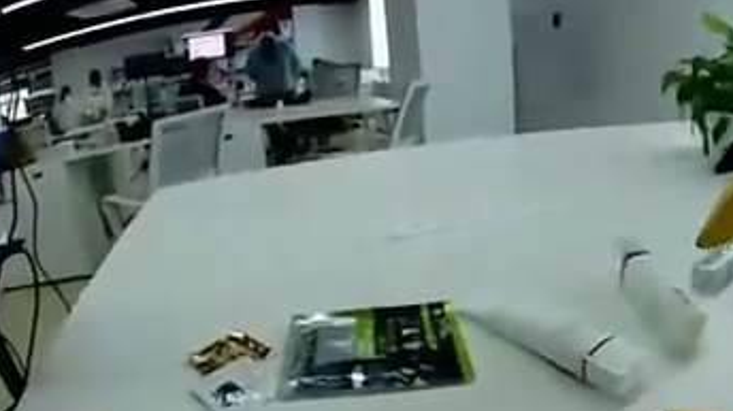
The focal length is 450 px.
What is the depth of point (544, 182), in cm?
82.4
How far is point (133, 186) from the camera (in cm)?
228.1
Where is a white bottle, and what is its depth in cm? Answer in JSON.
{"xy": [668, 314], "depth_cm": 33.4}
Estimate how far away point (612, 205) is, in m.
0.672
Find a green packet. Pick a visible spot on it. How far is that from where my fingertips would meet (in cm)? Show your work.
Where the fingertips would meet: pixel (384, 393), depth ≈ 12.4 cm
Green packet: pixel (397, 348), depth ≈ 38.4 cm
Forward = object depth − fingertip depth = 38.4 − 12.4 = 26.0 cm
Right of the fingertips ≈ 0.6 cm
Down from the fingertips ≈ 6.2 cm
Straight-line distance = √(forward² + right² + down²) = √(26.0² + 0.6² + 6.2²) = 26.7 cm
